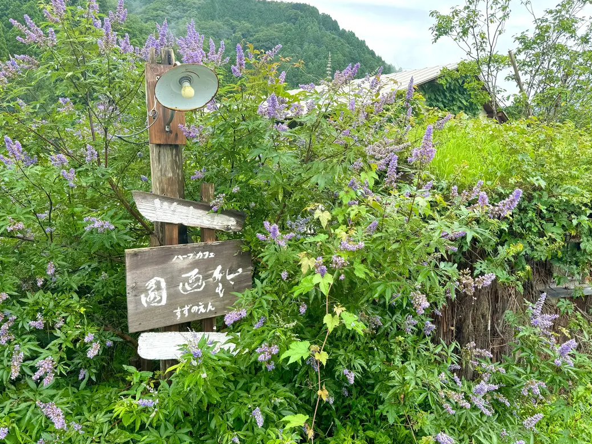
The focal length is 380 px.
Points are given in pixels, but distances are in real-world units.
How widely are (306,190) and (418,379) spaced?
124 centimetres

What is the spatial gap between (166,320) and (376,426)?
1.39 m

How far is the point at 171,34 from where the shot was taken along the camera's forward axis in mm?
2671

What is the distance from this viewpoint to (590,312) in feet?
11.9

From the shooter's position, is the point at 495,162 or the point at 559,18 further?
the point at 559,18

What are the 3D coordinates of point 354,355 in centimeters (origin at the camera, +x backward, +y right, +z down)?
(-206, 32, 72)

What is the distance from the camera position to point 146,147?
8.64 ft

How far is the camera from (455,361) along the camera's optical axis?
2.41m

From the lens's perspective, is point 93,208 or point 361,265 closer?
point 361,265

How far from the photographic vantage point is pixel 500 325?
3.14 metres

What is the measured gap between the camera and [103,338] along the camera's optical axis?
2314 millimetres

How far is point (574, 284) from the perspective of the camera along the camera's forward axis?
11.2ft

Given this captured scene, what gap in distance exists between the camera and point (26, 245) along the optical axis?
2.44 meters

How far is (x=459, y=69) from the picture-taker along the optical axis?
9229 millimetres

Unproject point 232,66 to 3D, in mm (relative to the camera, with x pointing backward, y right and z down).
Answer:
(-2481, -408, -1010)

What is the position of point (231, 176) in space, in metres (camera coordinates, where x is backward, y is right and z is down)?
(-2.38, -0.40, -0.28)

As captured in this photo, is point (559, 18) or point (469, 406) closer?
point (469, 406)

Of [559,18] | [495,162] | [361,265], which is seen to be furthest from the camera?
[559,18]

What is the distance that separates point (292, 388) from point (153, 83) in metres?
1.88

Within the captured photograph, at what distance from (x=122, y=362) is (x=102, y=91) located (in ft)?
5.73

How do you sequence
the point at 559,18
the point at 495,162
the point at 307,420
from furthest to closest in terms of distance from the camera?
the point at 559,18 → the point at 495,162 → the point at 307,420

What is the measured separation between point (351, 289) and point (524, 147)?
2.43m

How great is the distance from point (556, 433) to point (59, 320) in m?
2.89
